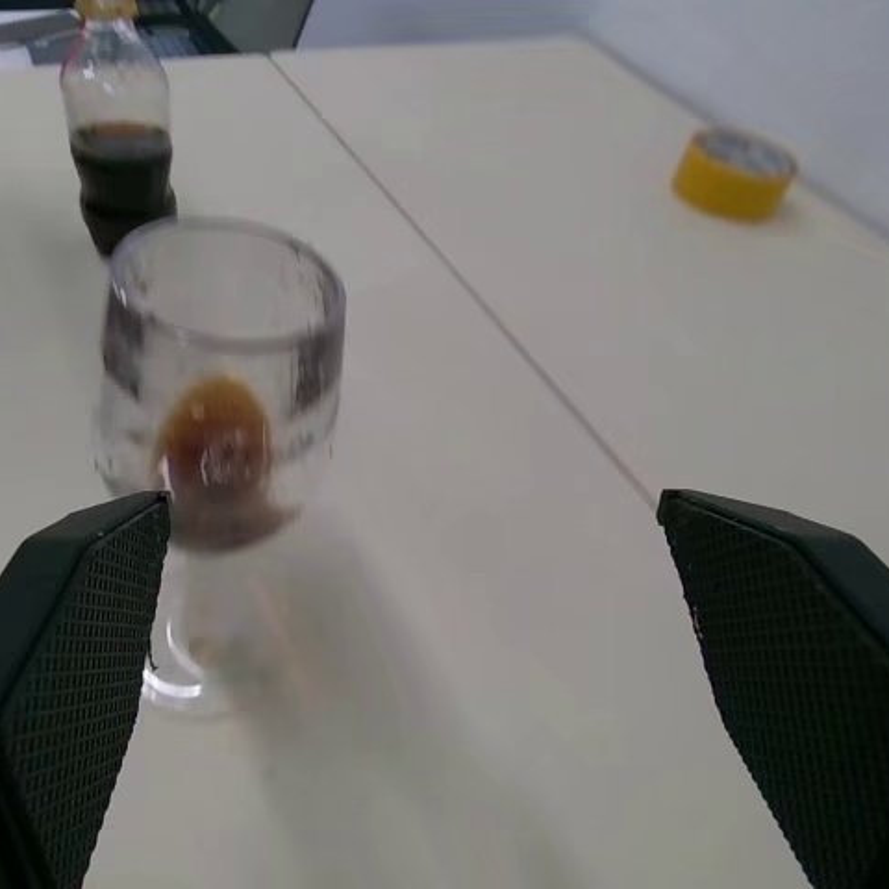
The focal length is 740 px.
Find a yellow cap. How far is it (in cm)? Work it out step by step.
Location: (732, 175)
Edge pixels: (686, 153), (782, 197)
Span in the image = sqrt((782 - 686)^2 + (197 - 153)^2) = 106 px
True span: about 7.9 cm
Depth = focal length * true span / span in the image = 740 * 7.9 / 106 = 55.2 cm
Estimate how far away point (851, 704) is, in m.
0.066
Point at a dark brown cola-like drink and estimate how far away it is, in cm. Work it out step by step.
Location: (123, 156)
Edge pixels: (82, 192), (168, 177)
Span in the image = sqrt((168 - 82)^2 + (192 - 177)^2) = 87 px
True span: about 4.9 cm
Depth = focal length * true span / span in the image = 740 * 4.9 / 87 = 41.7 cm
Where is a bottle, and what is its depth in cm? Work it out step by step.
Location: (115, 87)
Edge pixels: (70, 131), (167, 115)
Span in the image = sqrt((167 - 70)^2 + (131 - 115)^2) = 98 px
True span: about 5.3 cm
Depth = focal length * true span / span in the image = 740 * 5.3 / 98 = 40.0 cm
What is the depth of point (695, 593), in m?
0.095
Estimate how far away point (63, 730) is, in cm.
6.6
